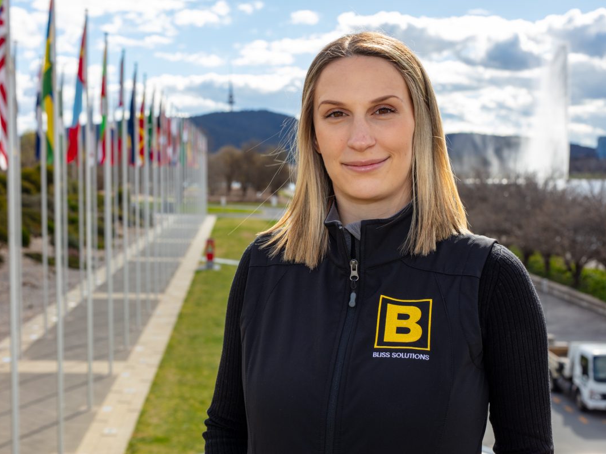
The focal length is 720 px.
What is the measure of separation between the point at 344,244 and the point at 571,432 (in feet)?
47.5

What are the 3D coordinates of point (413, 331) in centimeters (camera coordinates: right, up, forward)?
(31, -29, 199)

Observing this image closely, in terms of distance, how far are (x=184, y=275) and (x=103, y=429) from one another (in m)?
21.4

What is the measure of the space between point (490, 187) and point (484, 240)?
140ft

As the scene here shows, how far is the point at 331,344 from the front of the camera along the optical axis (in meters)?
2.06

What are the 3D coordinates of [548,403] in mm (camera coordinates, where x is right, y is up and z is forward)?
(706, -508, 2062)

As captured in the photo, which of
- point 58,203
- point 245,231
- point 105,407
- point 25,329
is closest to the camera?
point 58,203

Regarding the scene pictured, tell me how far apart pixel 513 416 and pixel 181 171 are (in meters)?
42.1

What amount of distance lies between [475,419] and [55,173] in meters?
11.1

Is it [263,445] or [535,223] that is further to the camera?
[535,223]

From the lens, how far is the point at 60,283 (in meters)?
12.9

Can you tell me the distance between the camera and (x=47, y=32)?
1191 centimetres

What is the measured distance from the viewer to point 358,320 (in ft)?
6.81

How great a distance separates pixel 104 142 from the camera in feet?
57.3

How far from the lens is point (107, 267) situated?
55.9 ft

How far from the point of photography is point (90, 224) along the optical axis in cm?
1600

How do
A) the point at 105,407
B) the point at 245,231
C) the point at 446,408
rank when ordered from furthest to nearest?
the point at 245,231 > the point at 105,407 > the point at 446,408

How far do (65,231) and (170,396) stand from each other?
34.5ft

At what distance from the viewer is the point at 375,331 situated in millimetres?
2037

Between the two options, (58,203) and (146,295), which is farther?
(146,295)

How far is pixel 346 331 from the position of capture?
2.07 meters

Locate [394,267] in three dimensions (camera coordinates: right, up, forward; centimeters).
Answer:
(27, -12, 212)

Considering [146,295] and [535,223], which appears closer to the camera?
[146,295]
